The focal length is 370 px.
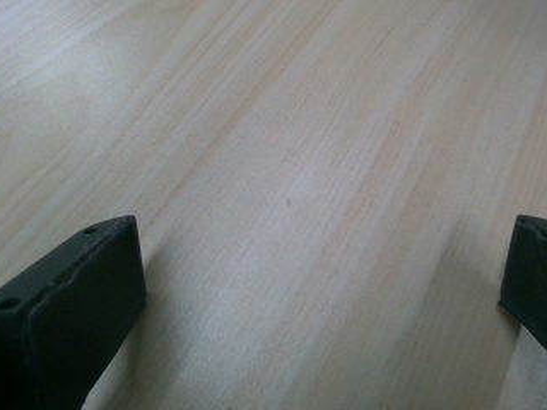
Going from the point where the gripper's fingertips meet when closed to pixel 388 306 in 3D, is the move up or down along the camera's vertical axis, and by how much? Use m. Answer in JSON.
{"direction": "down", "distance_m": 0.019}

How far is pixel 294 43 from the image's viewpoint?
14.2cm

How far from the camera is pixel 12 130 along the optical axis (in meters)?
0.126

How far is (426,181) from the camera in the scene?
0.372 feet

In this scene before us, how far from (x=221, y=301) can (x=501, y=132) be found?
0.345ft

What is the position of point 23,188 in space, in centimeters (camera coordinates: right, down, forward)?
(-7.7, -0.5, 11.6)

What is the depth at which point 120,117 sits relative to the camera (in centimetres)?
12.8

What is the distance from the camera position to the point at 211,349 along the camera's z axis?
93mm

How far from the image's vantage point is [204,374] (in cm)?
9.1

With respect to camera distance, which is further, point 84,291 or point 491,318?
point 491,318

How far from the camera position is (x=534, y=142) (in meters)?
0.119

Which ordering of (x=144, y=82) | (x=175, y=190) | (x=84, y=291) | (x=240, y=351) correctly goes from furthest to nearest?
(x=144, y=82) → (x=175, y=190) → (x=240, y=351) → (x=84, y=291)

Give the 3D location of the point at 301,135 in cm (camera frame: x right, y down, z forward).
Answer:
(0.9, -2.3, 12.2)

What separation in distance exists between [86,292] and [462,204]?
101mm

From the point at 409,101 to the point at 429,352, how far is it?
0.270ft

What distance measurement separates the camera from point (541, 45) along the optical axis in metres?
0.139

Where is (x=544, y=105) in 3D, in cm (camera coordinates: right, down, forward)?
(9.5, -3.5, 12.5)

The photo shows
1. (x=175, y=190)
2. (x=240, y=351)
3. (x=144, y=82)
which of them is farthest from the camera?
(x=144, y=82)

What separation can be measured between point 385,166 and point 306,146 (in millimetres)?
26

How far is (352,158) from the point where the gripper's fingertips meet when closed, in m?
0.026

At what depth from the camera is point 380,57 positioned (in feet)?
0.452

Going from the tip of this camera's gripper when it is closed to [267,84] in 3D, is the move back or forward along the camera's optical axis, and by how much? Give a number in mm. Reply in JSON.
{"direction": "forward", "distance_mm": 20}

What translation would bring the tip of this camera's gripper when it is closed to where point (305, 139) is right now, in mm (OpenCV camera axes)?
(-3, -29, 8)

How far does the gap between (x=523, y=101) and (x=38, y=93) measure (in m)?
0.171

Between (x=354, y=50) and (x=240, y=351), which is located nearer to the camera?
(x=240, y=351)

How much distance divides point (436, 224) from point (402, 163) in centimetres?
2.2

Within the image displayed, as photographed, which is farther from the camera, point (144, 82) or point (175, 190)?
point (144, 82)
